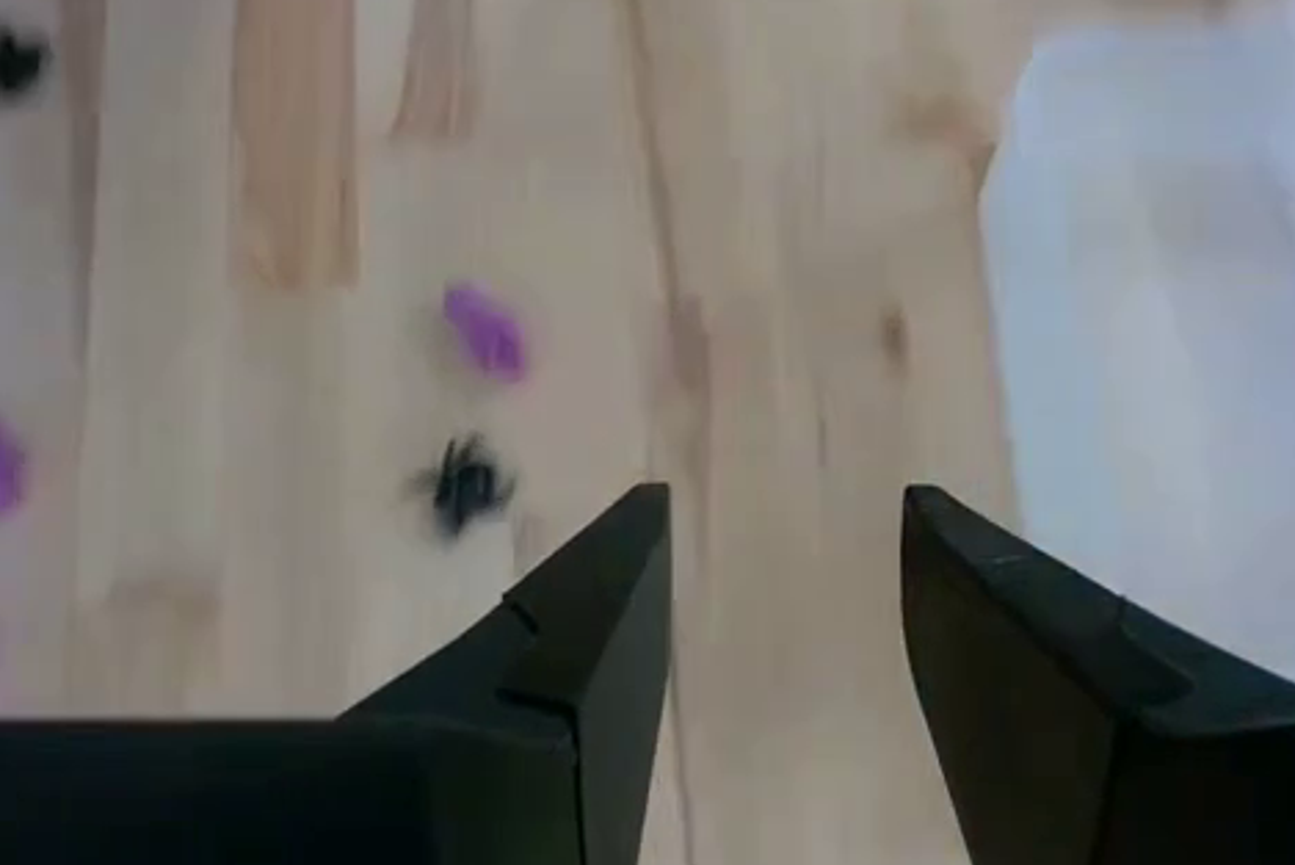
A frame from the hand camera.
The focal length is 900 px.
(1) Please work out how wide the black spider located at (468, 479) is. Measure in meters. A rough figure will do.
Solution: ~0.02 meters
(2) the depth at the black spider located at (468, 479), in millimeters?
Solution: ~276 millimeters
